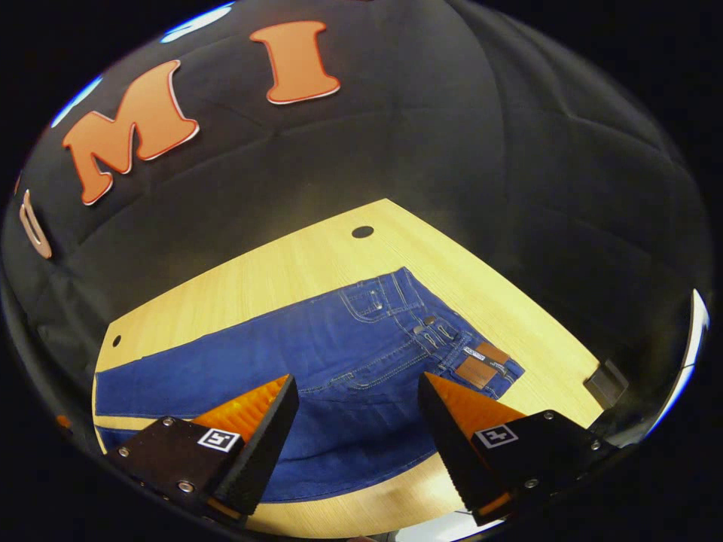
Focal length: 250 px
Query: Guess how far the waist near (456,339) is from the lens.
Result: 0.276 m
Query: What is the depth value of pixel (480,119)?
Result: 0.485 m
Query: Range to pixel (411,144)?
Result: 0.559 m
